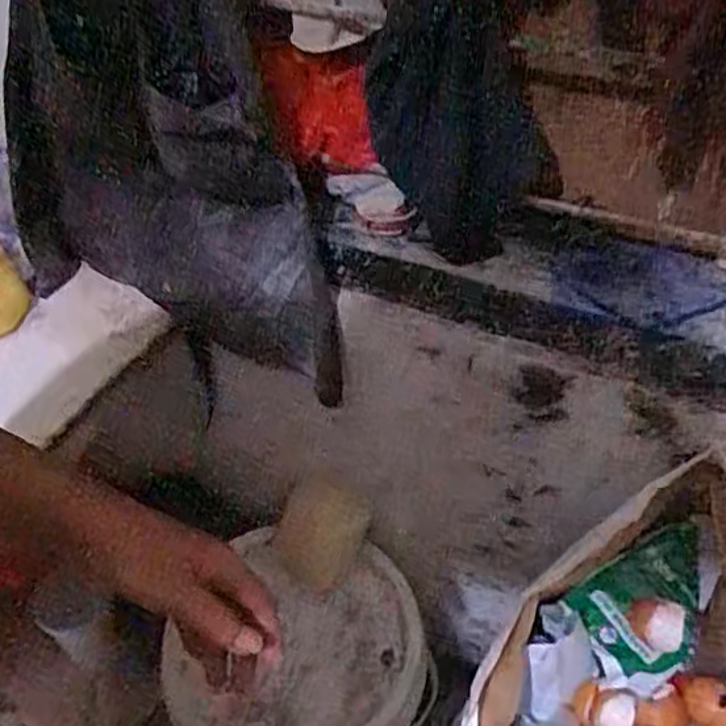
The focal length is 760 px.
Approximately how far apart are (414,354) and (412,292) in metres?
0.07

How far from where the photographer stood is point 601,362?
69.3 cm

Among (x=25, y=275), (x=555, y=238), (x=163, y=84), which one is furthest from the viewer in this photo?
(x=25, y=275)

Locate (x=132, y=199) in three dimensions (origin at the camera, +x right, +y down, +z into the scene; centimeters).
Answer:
(-22.4, -15.9, 73.4)

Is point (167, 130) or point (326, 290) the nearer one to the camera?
point (167, 130)

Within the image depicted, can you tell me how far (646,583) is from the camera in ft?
2.17

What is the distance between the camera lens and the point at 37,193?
2.498 feet

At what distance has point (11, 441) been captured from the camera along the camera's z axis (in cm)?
42.8

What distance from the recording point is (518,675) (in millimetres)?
573

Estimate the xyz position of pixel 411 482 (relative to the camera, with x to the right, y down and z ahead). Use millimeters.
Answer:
(60, 149, 946)

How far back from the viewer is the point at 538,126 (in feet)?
2.04

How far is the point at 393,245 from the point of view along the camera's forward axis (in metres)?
0.72

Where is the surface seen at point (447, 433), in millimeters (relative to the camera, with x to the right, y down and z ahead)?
(95, 78, 842)

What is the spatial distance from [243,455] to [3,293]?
1.024 ft

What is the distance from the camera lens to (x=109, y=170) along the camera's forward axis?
71.8 cm

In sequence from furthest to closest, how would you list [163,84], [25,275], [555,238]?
1. [25,275]
2. [555,238]
3. [163,84]

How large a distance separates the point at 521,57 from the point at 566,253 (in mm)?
225

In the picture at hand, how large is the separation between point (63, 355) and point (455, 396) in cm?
42.1

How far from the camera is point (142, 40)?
628mm

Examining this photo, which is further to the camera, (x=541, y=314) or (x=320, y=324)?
(x=320, y=324)

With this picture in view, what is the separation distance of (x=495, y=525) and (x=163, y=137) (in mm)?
575

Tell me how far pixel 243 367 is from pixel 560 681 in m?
0.45

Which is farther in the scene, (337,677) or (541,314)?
(337,677)
